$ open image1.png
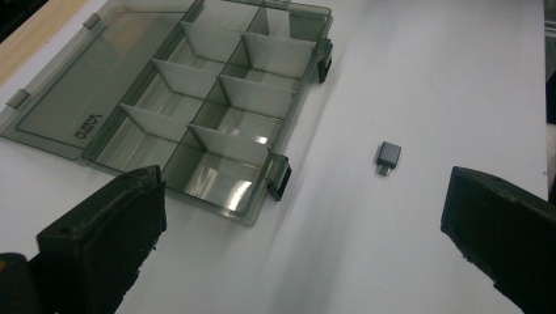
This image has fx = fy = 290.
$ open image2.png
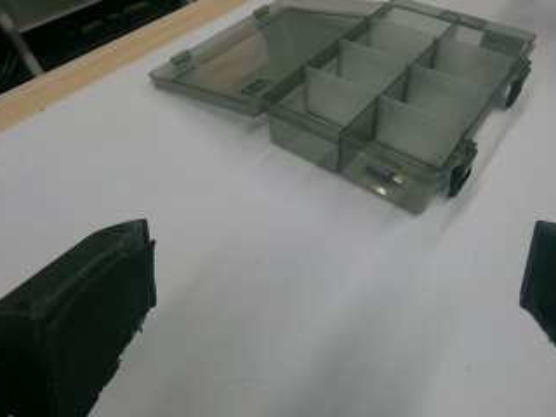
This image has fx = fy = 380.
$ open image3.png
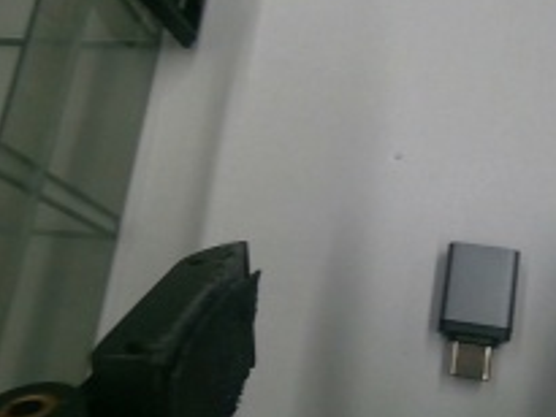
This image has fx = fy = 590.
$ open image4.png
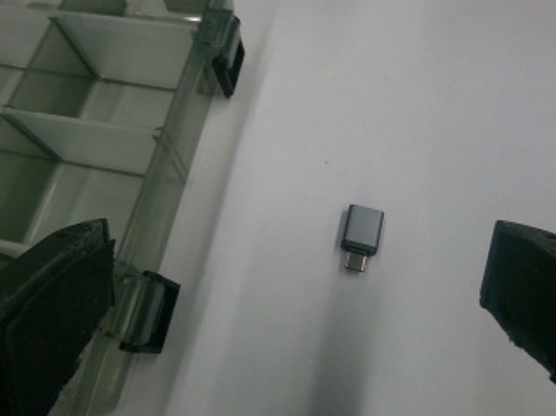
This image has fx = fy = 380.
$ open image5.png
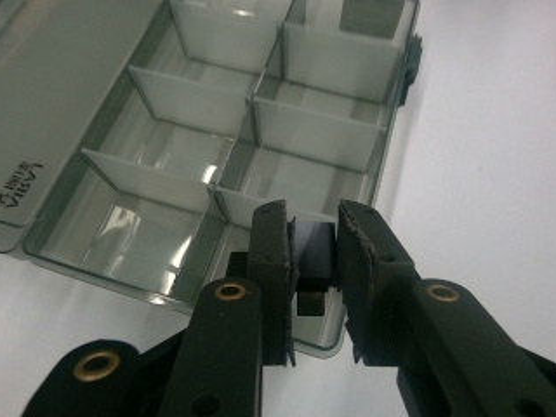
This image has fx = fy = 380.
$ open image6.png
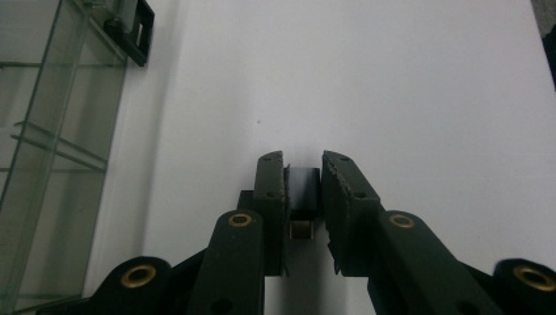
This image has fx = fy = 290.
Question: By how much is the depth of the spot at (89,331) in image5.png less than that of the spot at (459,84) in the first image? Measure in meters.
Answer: 0.074 meters

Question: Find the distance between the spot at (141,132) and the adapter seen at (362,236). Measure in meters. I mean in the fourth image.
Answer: 0.093 meters

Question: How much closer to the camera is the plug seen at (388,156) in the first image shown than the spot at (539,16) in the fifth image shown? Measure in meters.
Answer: 0.033 meters

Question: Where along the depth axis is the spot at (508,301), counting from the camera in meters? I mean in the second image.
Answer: 0.200 meters

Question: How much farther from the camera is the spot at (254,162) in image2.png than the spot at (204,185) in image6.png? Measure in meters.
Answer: 0.168 meters

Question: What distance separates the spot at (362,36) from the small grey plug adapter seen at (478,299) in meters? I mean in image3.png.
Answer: 0.071 meters

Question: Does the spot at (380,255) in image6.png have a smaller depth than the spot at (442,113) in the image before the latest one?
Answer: yep

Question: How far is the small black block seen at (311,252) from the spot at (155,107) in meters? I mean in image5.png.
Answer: 0.152 meters

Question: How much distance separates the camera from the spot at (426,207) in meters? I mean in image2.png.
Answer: 0.236 meters

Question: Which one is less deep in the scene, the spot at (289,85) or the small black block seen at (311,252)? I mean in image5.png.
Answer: the small black block seen at (311,252)

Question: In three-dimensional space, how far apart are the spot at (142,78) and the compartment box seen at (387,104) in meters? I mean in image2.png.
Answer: 0.237 meters

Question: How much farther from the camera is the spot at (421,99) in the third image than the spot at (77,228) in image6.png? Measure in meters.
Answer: 0.040 meters

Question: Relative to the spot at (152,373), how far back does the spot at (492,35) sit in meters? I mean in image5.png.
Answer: 0.184 meters

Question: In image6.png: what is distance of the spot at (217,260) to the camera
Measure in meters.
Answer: 0.057 meters

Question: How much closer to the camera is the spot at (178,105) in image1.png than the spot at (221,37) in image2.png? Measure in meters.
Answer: 0.130 meters

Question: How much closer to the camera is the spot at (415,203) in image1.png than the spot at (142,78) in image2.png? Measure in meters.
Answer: 0.158 meters

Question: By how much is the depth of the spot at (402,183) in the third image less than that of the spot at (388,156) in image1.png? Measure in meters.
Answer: 0.088 meters

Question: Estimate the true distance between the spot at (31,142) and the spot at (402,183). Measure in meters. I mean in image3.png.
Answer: 0.071 meters

